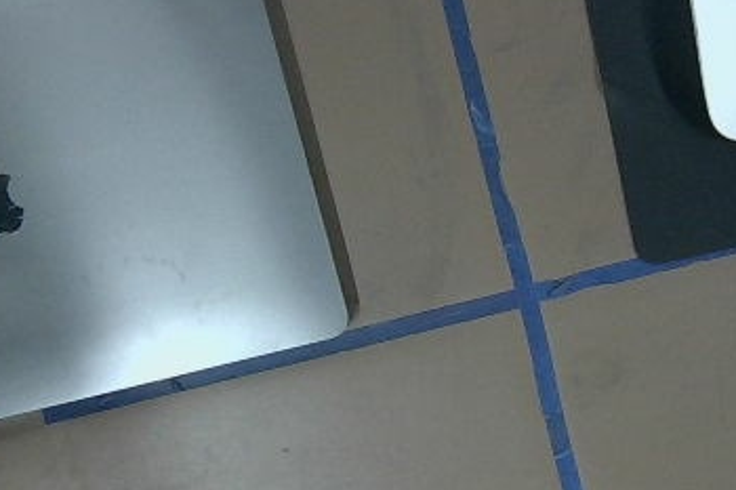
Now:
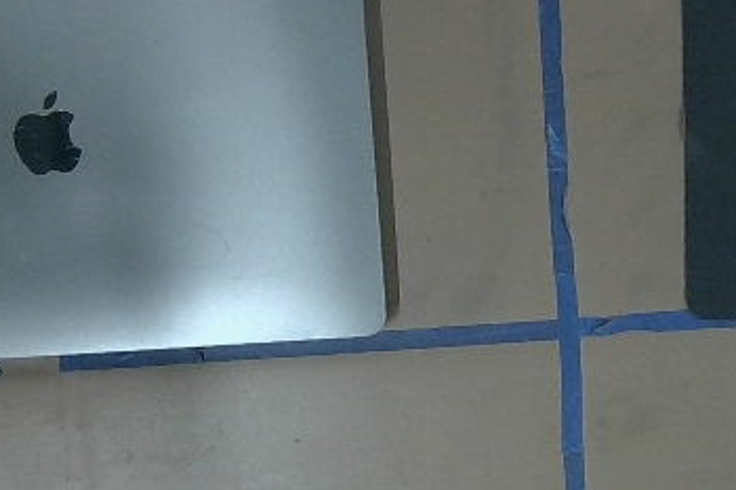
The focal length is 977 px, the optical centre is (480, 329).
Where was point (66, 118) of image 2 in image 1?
[3, 180]
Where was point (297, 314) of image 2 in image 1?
[261, 328]
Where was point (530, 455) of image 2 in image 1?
[512, 424]
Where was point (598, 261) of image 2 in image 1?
[542, 226]
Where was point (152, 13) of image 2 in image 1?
[67, 64]
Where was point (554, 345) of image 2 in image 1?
[515, 315]
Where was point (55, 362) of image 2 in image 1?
[39, 416]
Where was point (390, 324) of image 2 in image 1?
[353, 323]
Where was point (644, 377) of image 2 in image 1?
[607, 330]
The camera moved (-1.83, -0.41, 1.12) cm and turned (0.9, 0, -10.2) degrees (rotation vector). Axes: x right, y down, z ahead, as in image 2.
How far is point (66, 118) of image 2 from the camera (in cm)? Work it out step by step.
In image 1: (3, 180)
Lens distortion: small
Without the rotation = (3, 180) rotated by (-0.9, 0, 10.2) degrees = (37, 114)
Parallax in x = 37 - 66 = -29 px
Pixels from centre = 37 - 480 = -443 px
Depth = (focal length × move right - pixels from centre × move ahead) / parallax = (977 × (-1.83) - (-443) × 1.12) / (-29) = (-1787.91 - (-496.16)) / (-29) = -1291.75 / (-29) = 44.5 cm
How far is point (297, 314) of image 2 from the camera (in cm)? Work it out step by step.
In image 1: (261, 328)
Lens distortion: small
Without the rotation = (261, 328) rotated by (-0.9, 0, 10.2) degrees = (263, 305)
Parallax in x = 263 - 297 = -34 px
Pixels from centre = 263 - 480 = -217 px
Depth = (focal length × move right - pixels from centre × move ahead) / parallax = (977 × (-1.83) - (-217) × 1.12) / (-34) = (-1787.91 - (-243.04)) / (-34) = -1544.87 / (-34) = 45.4 cm
